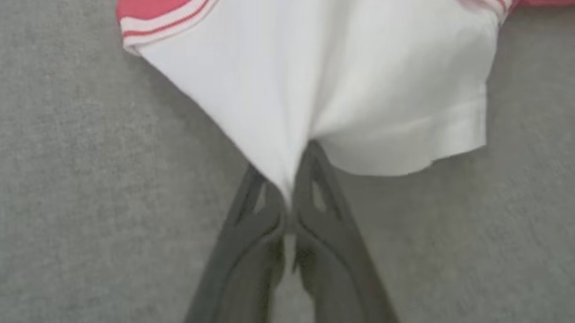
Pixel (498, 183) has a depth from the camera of 17cm.
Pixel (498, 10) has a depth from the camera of 17cm.
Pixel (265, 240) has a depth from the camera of 8cm.
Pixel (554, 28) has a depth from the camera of 20cm.
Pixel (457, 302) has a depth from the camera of 15cm.
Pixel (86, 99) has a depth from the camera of 16cm.
